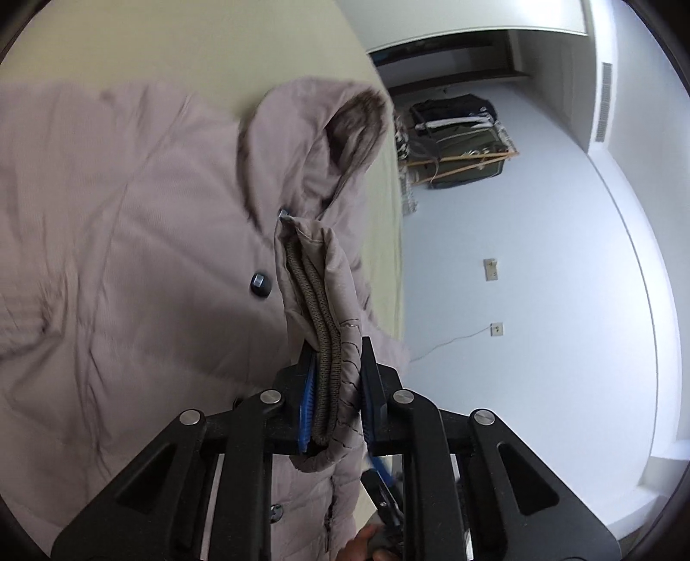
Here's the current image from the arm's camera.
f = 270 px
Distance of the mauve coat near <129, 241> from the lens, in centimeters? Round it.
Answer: 14 centimeters from the camera.
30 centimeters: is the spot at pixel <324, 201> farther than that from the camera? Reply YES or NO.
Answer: YES
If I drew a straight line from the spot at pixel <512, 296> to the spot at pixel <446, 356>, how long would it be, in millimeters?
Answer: Around 655 millimeters, point to point.
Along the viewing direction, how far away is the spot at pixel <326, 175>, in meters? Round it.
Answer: I'd say 0.37 meters.
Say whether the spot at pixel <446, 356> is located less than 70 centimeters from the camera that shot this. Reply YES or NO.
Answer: NO
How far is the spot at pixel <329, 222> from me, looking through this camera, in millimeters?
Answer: It's 354 millimeters away.
